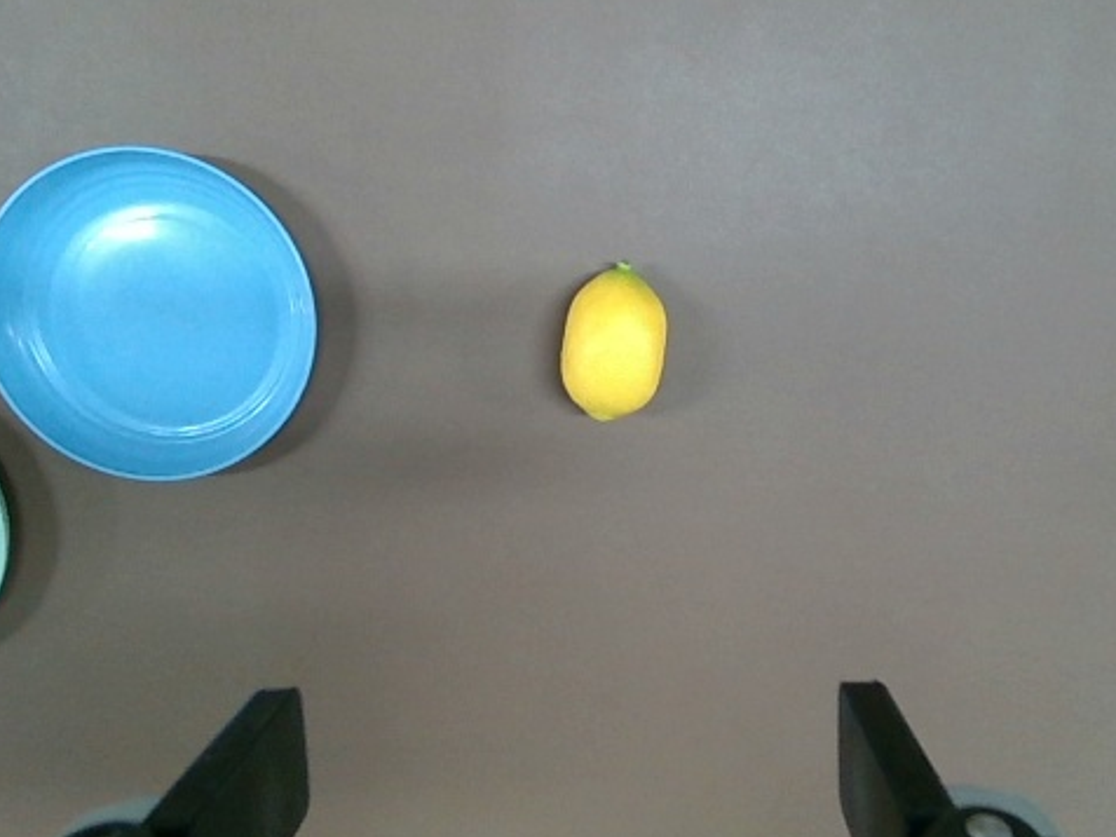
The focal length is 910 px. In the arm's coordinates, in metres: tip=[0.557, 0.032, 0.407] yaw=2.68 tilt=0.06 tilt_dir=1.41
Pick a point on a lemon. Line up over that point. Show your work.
Lemon: at (613, 345)
Where the gripper would land: (597, 361)
Gap right in the picture ≈ 0.009 m
Gap up in the picture ≈ 0.009 m
Picture right, in the arm's axes = (cos(yaw), sin(yaw)) = (cos(2.68), sin(2.68)) = (-0.895, 0.445)
Picture up, in the arm's axes = (-sin(yaw), cos(yaw)) = (-0.445, -0.895)
Move = gap right × picture right + gap up × picture up = 0.009 × (-0.895, 0.445) + 0.009 × (-0.445, -0.895) = (-0.012, -0.004) m
New position = tip + move = (0.557, 0.032) + (-0.012, -0.004) = (0.545, 0.028) m
Distance to move = √((-0.012)² + (-0.004)²) = 0.013 m
Lined up to begin with (within 0.02 m)? 0.013 < 0.02, so yes
